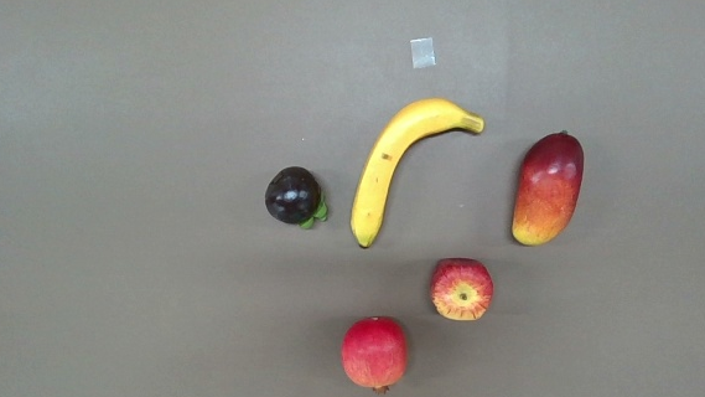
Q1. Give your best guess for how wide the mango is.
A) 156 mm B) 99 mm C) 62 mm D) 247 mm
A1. C

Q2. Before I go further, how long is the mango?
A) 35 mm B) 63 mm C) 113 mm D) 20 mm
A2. C

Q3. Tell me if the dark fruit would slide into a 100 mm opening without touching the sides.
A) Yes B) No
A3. A

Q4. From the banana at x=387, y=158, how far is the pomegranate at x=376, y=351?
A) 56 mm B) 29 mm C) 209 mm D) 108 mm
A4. C

